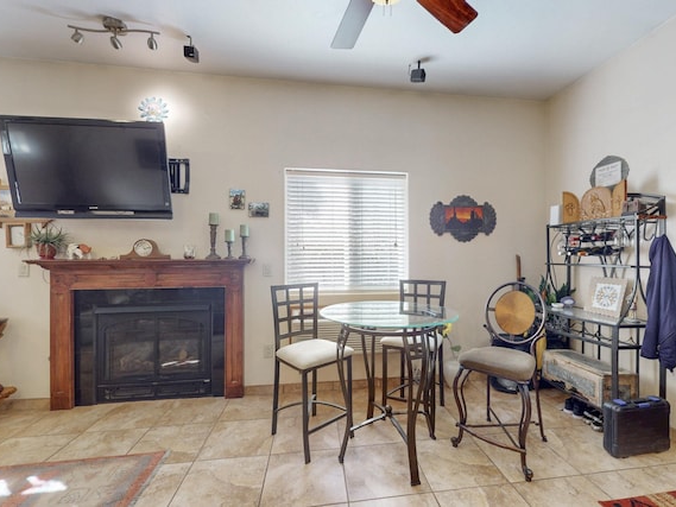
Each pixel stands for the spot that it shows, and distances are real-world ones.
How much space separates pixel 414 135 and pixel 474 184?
83cm

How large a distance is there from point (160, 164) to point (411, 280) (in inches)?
96.6

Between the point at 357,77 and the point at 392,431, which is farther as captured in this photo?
the point at 357,77

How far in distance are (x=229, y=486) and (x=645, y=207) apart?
3.30 m

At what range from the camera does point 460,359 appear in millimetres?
2165

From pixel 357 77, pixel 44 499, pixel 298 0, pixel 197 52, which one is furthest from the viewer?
pixel 357 77

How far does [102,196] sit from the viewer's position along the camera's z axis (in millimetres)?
2509

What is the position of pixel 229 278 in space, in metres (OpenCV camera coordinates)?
(-1.01, 0.23, 2.79)

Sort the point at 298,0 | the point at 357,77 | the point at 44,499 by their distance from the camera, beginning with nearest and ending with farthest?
the point at 44,499, the point at 298,0, the point at 357,77

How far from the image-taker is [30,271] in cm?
258

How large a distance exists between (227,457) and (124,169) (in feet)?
7.78

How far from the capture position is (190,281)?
272 centimetres

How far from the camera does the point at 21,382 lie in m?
2.58

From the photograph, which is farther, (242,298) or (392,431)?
(242,298)

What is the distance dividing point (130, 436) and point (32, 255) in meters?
1.81

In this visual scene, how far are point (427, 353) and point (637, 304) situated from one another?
74.9 inches

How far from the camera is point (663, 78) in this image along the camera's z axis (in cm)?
236

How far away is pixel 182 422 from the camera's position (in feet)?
7.83

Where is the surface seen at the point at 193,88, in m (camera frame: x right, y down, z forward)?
(-1.38, -1.56, 2.84)

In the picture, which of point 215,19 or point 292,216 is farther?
point 292,216

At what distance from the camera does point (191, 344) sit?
282 cm

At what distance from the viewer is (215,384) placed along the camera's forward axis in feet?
9.24

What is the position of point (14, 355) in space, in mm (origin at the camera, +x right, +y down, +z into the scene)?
(-2828, 890, 2565)
